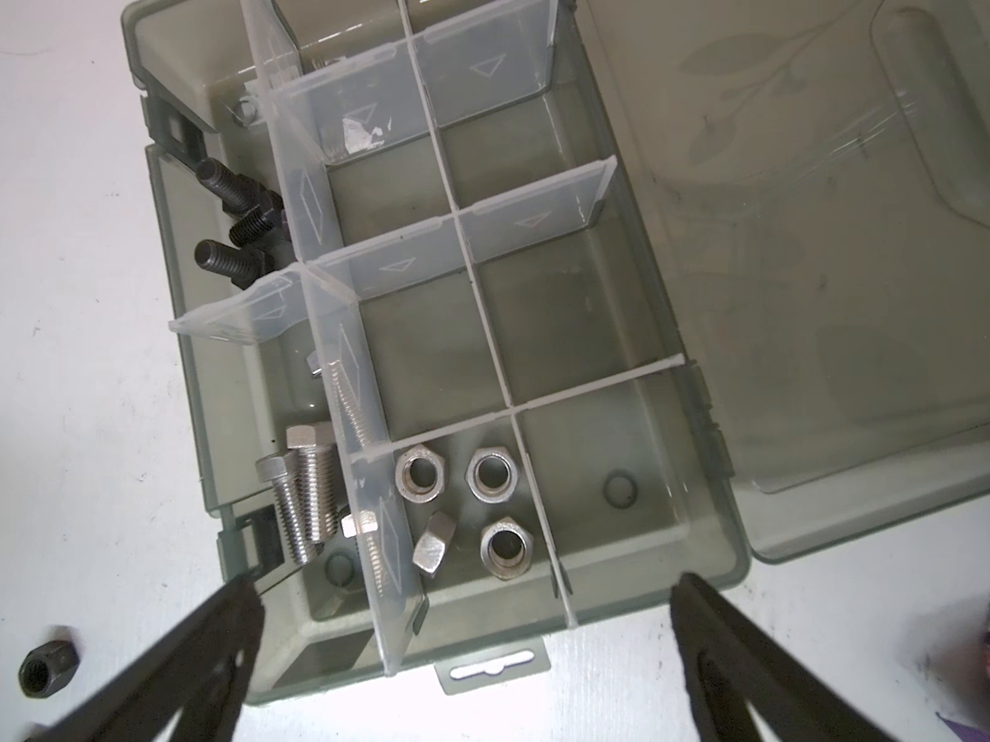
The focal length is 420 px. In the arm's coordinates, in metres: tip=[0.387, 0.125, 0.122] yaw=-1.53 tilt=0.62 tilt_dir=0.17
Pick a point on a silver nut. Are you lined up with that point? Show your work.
Silver nut: pixel (507, 552)
Spot straight below the gripper: (484, 507)
Offset right in the picture ≈ 0.011 m
Offset up in the picture ≈ -0.018 m
Picture right, in the arm's axes = (cos(yaw), sin(yaw)) = (cos(-1.53), sin(-1.53)) = (0.041, -0.999)
Picture up, in the arm's axes = (-sin(yaw), cos(yaw)) = (0.999, 0.041)
Move = offset right * picture right + offset up * picture up = 0.011 * (0.041, -0.999) + (-0.018) * (0.999, 0.041) = (-0.018, -0.012) m
New position = tip + move = (0.387, 0.125) + (-0.018, -0.012) = (0.369, 0.113) m
Distance to move = sqrt((-0.018)^2 + (-0.012)^2) = 0.022 m
Lined up (within 0.02 m)? 0.022 >= 0.02, so no
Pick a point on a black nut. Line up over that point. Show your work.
Black nut: pixel (49, 666)
Spot straight below the gripper: (484, 507)
Offset right in the picture ≈ -0.220 m
Offset up in the picture ≈ -0.073 m
Picture right, in the arm's axes = (cos(yaw), sin(yaw)) = (cos(-1.53), sin(-1.53)) = (0.041, -0.999)
Picture up, in the arm's axes = (-sin(yaw), cos(yaw)) = (0.999, 0.041)
Move = offset right * picture right + offset up * picture up = -0.220 * (0.041, -0.999) + (-0.073) * (0.999, 0.041) = (-0.082, 0.217) m
New position = tip + move = (0.387, 0.125) + (-0.082, 0.217) = (0.305, 0.342) m
Distance to move = sqrt((-0.082)^2 + 0.217^2) = 0.232 m
Lined up before moving (within 0.02 m)? 0.232 >= 0.02, so no
